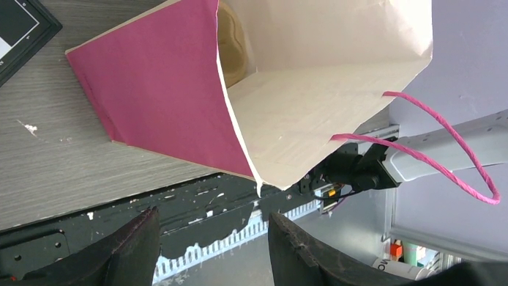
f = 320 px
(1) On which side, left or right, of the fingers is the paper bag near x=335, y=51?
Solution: Hmm, right.
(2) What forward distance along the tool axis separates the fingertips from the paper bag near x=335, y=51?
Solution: About 23.0 centimetres, forward only.
